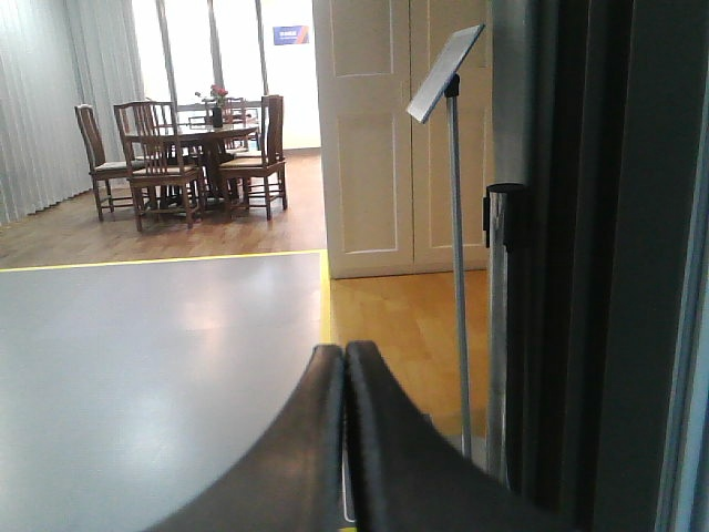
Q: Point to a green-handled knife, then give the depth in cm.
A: I can't spot any green-handled knife.
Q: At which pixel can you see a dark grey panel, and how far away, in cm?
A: x=620, y=267, 34.0 cm
